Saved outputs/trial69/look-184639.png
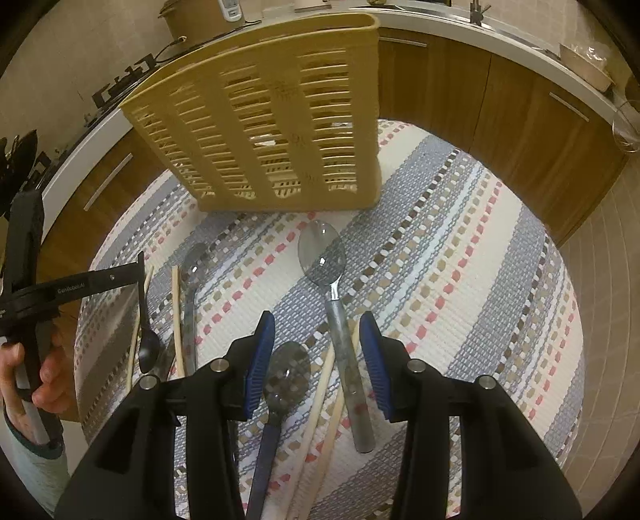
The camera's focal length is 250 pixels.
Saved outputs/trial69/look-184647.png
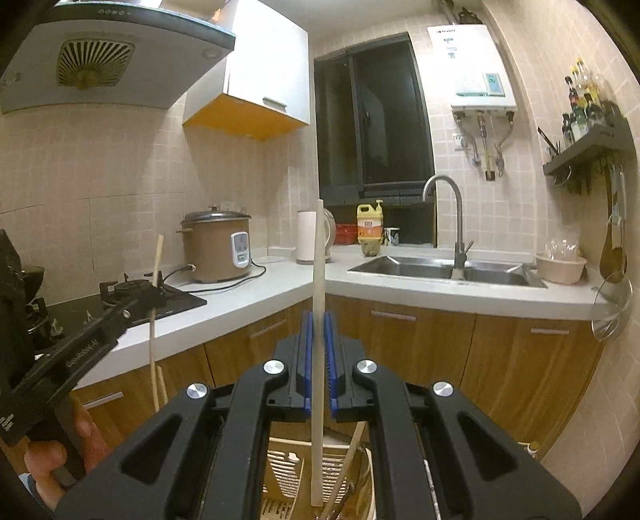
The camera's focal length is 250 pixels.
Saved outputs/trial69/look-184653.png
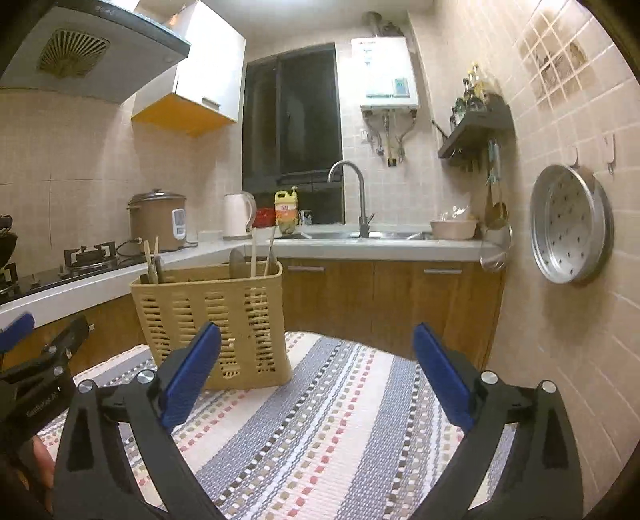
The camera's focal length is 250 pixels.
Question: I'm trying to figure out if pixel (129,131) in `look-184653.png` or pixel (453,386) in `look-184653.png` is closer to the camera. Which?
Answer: Pixel (453,386) in `look-184653.png`

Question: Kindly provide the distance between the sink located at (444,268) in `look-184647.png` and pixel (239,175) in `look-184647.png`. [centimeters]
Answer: Approx. 111.5 cm

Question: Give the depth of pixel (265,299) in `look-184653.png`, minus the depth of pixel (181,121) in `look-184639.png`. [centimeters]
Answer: 13.1 cm

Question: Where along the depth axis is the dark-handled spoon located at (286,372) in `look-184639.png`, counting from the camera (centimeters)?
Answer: Approx. 15.8 cm

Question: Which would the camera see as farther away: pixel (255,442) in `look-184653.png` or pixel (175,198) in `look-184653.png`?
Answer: Pixel (175,198) in `look-184653.png`

